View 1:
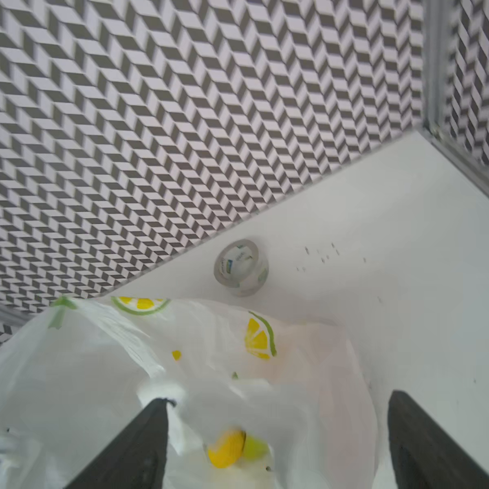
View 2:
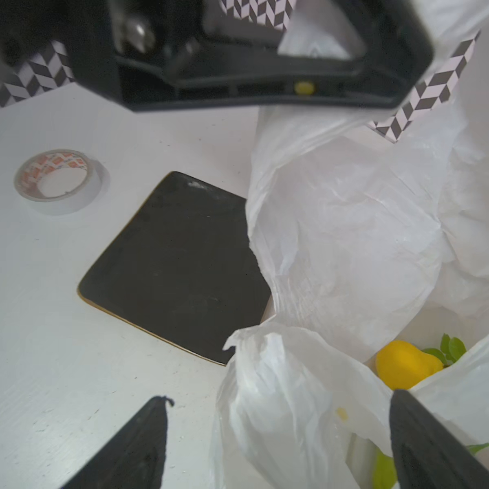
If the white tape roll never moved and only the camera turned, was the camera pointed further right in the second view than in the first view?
Yes
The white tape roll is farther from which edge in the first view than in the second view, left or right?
Left
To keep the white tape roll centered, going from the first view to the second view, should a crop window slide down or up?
Up
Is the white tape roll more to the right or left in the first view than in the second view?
Right
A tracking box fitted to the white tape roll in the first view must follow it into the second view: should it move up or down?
Up
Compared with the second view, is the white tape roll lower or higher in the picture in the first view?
Lower
